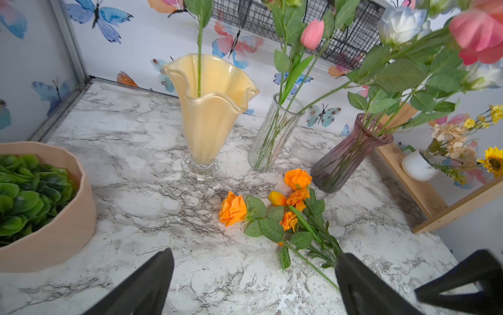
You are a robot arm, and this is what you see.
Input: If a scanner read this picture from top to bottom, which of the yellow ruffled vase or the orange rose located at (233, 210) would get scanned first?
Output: The yellow ruffled vase
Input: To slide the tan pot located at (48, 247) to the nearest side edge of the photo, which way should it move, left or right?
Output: Left
